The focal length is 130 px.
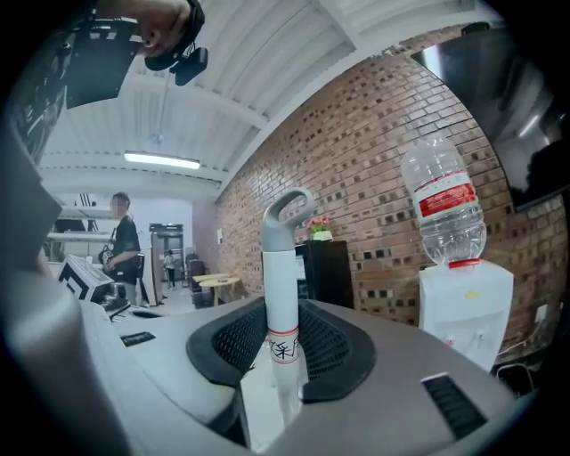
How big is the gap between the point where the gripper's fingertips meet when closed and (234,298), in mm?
2592

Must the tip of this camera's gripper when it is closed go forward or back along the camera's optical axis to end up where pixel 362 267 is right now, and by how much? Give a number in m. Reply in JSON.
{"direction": "forward", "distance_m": 0.667}

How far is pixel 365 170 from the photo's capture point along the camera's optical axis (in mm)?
769

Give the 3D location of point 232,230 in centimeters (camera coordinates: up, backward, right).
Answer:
(-5.9, -231.2, -93.9)

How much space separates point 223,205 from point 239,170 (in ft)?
2.830

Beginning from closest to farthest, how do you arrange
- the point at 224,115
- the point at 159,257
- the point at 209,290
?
the point at 224,115 → the point at 209,290 → the point at 159,257

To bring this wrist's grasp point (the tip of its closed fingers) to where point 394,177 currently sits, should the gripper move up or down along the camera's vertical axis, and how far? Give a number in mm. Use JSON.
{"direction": "up", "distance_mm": 343}

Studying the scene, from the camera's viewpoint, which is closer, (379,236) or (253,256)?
(379,236)

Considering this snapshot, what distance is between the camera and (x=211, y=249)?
342.1cm

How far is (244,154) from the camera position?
2.085 m

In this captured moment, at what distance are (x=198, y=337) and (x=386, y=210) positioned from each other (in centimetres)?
91.4

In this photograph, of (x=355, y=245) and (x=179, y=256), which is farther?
(x=179, y=256)

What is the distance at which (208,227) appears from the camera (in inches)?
144.32

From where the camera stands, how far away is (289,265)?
0.282ft

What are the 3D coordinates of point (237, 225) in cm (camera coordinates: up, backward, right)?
(1.9, -214.9, -77.8)

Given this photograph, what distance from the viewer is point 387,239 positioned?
674mm

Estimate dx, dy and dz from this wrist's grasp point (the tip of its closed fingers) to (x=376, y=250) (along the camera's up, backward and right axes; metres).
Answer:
(-0.091, -0.614, 0.561)

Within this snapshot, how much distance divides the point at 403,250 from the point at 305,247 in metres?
0.576

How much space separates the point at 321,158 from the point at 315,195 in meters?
0.318

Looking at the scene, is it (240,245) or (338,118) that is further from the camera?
(240,245)

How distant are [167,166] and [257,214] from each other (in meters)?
2.428

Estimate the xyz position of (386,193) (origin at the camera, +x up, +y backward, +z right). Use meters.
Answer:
(0.198, -0.683, 0.604)

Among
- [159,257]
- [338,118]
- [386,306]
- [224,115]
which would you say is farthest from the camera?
[159,257]

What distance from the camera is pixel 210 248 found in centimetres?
346.4

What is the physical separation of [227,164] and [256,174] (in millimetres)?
1396

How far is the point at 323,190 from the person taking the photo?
3.300 feet

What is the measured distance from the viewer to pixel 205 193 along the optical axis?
294.8 cm
